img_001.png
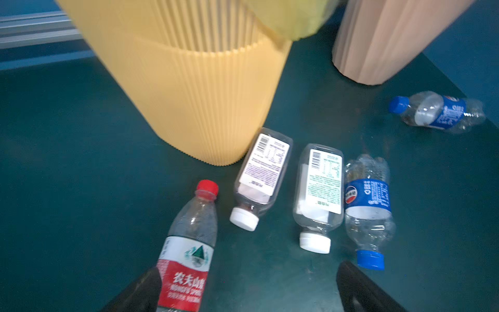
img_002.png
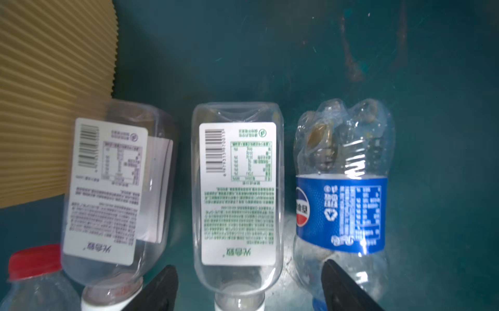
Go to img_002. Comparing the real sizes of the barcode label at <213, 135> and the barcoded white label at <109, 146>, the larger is the barcoded white label.
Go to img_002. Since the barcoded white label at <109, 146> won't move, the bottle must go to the left in the image to meet it.
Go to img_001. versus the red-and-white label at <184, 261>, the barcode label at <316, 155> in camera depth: farther
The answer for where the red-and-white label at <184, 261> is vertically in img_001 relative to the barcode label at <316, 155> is down.
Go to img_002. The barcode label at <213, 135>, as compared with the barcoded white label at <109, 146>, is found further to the right in the image.
